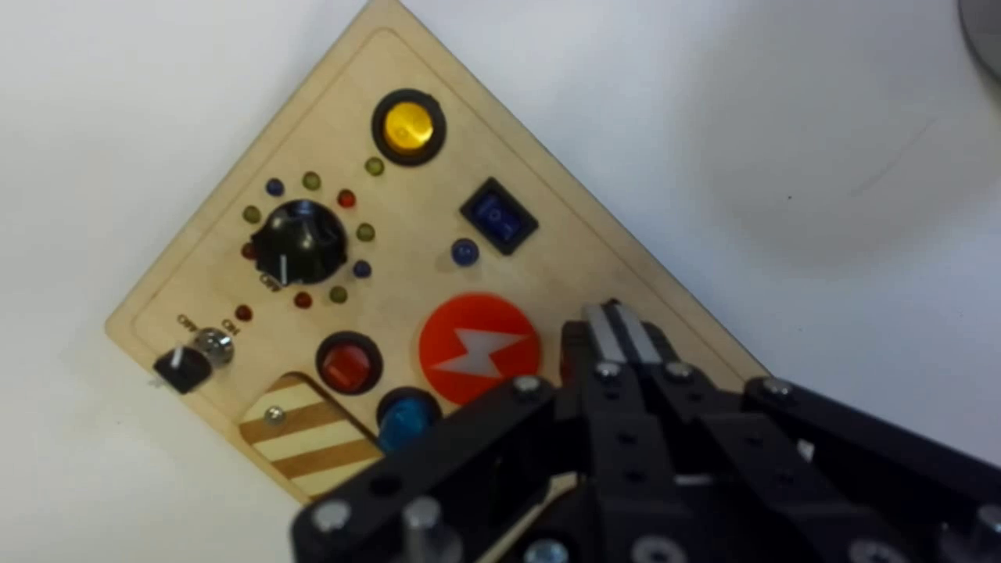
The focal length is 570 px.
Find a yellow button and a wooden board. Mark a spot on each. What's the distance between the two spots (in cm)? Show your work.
Yellow button: at (408, 127), depth ~ 17.0 cm
Wooden board: at (582, 264), depth ~ 17.7 cm
Offset in the image plane ~ 6.6 cm
Depth offset = 17.7 - 17.0 = 0.7 cm
Distance = sqrt(offset in the image plane**2 + depth offset**2) = sqrt(6.6**2 + 0.7**2) = 6.6 cm
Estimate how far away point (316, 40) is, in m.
0.196
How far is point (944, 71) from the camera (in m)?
0.180
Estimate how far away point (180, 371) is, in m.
0.172
